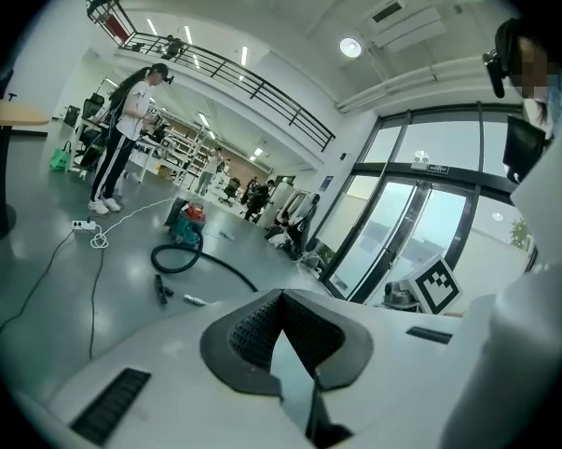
(1) Depth-wise, how much farther is the point at (x=347, y=251) than the point at (x=229, y=260) in m?
Solution: 0.78
(2) Compare the point at (x=400, y=208) with the point at (x=321, y=117): which one is closer to the camera?
Solution: point at (x=400, y=208)
(3) Could you estimate how far the point at (x=390, y=267) is from the camera in m?
Solution: 1.63
